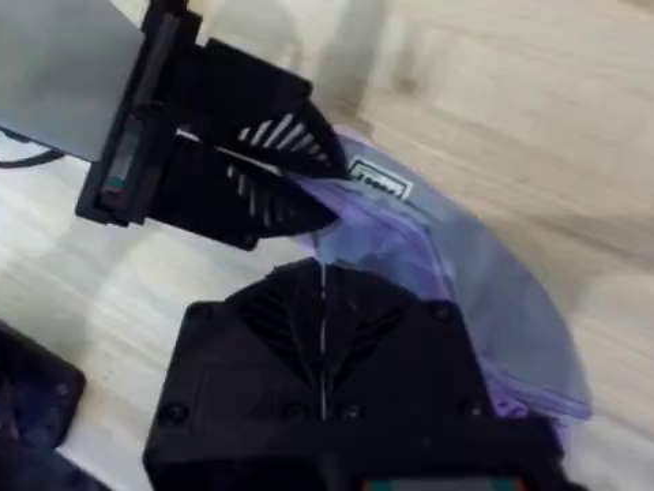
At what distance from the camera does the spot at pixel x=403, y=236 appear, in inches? About 9.8 inches.
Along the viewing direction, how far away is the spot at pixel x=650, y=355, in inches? About 11.7 inches.
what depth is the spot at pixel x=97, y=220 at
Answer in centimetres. About 20.2 centimetres.
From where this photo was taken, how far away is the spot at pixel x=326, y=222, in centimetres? About 26.6 centimetres.
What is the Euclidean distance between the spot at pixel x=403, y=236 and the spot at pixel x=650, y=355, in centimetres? About 17.3 centimetres.
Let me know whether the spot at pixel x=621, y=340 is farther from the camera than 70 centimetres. No.
